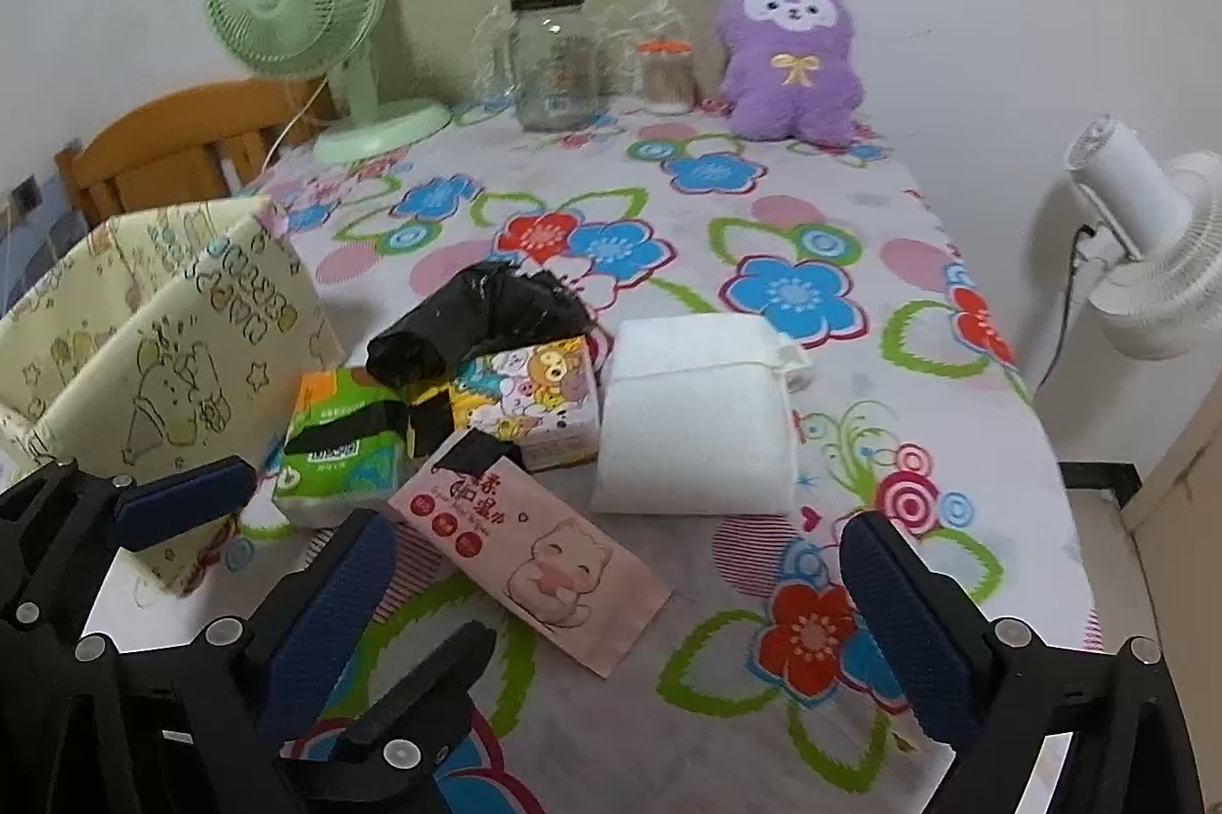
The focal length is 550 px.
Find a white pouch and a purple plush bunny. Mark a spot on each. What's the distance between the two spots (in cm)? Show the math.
White pouch: pixel (698, 423), depth: about 19.4 cm
Purple plush bunny: pixel (787, 29), depth: about 42.9 cm
Offset across the image: about 35.8 cm
Depth offset = 42.9 - 19.4 = 23.5 cm
Straight-line distance = sqrt(offset across the image^2 + depth offset^2) = sqrt(35.8^2 + 23.5^2) = 42.8 cm
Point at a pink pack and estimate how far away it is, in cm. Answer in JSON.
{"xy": [578, 588], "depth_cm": 16.3}
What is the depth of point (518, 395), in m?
0.21
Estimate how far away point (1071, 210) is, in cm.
55.4
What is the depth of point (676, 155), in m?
0.45
